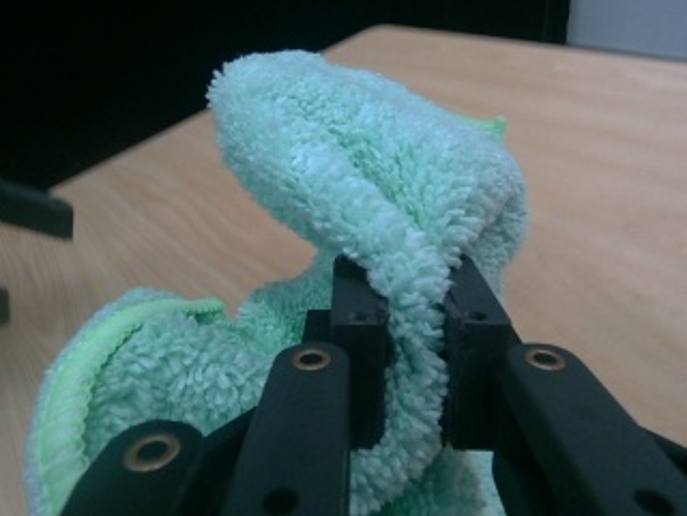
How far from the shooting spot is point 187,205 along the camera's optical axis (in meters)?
0.389

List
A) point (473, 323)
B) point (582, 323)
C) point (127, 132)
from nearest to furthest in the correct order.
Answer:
point (473, 323)
point (582, 323)
point (127, 132)

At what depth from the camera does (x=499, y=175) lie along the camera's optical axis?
0.113 metres

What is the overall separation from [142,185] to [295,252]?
0.679 feet

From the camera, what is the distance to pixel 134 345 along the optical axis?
0.096 metres

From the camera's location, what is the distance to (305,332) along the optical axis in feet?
0.302

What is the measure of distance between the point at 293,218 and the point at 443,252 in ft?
0.114

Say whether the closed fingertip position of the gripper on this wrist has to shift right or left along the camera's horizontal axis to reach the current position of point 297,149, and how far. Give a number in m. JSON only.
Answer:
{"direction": "left", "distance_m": 0.023}

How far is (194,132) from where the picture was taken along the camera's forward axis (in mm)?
502

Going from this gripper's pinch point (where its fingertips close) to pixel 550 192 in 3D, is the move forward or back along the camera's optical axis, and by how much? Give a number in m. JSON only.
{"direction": "forward", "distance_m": 0.184}

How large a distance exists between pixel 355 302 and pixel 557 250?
0.213 metres

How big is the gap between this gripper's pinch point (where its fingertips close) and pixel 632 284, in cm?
17.8

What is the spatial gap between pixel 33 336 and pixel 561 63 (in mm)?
485

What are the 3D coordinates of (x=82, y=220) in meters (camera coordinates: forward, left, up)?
(0.413, 0.227, 0.033)

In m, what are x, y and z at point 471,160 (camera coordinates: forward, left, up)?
(0.109, -0.030, 0.023)

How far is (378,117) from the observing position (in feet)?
0.382

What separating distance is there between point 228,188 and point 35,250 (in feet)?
0.552

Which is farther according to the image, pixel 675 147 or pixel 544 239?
pixel 675 147

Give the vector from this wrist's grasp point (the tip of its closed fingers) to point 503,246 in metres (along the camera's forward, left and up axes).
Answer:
(0.011, -0.030, 0.010)

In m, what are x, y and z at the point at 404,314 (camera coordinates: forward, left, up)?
(0.086, -0.011, -0.011)

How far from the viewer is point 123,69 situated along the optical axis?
0.679 m

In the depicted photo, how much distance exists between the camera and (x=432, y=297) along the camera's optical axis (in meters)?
0.086

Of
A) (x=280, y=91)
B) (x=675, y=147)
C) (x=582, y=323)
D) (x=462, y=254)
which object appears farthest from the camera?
(x=675, y=147)

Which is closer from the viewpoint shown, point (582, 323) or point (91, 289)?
point (582, 323)

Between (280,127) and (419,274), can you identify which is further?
(280,127)

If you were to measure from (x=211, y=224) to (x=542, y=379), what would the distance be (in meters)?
0.324

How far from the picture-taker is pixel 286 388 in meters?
0.064
